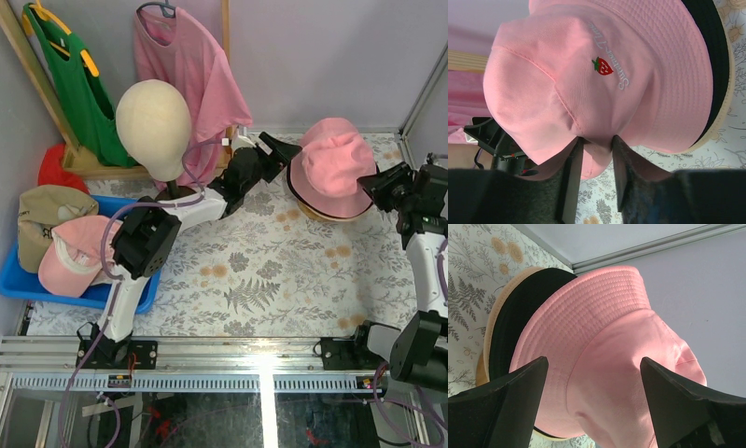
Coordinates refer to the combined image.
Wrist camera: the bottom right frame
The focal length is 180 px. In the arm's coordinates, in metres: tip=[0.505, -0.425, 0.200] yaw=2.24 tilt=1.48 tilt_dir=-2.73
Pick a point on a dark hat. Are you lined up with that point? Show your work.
Dark hat: at (518, 313)
Spot straight below the gripper: (494, 371)
Gap right in the image ~ -0.010 m (measured in the arm's xy plane; from this camera angle, the point appears right of the landing spot)
Gap up in the image ~ 0.057 m
Image right, in the arm's axes = (cos(yaw), sin(yaw)) = (cos(2.24), sin(2.24)) = (-0.620, 0.784)
Image up, in the arm's axes = (-sin(yaw), cos(yaw)) = (-0.784, -0.620)
Move = gap right * image right + gap up * image up = -0.010 * (-0.620, 0.784) + 0.057 * (-0.784, -0.620) = (-0.038, -0.043) m
New position = tip + move = (0.505, -0.425) + (-0.038, -0.043) = (0.467, -0.468) m
Length of the move = sqrt((-0.038)**2 + (-0.043)**2) = 0.057 m
Lined up (within 0.02 m)? 0.057 >= 0.02, so no
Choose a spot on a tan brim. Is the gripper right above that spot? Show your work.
Tan brim: at (487, 331)
Spot straight below the gripper: (494, 371)
Gap right in the image ~ -0.017 m
Gap up in the image ~ 0.036 m
Image right, in the arm's axes = (cos(yaw), sin(yaw)) = (cos(2.24), sin(2.24)) = (-0.620, 0.784)
Image up, in the arm's axes = (-sin(yaw), cos(yaw)) = (-0.784, -0.620)
Move = gap right * image right + gap up * image up = -0.017 * (-0.620, 0.784) + 0.036 * (-0.784, -0.620) = (-0.018, -0.036) m
New position = tip + move = (0.505, -0.425) + (-0.018, -0.036) = (0.487, -0.461) m
Length of the move = sqrt((-0.018)**2 + (-0.036)**2) = 0.040 m
Lined up (within 0.02 m)? 0.040 >= 0.02, so no
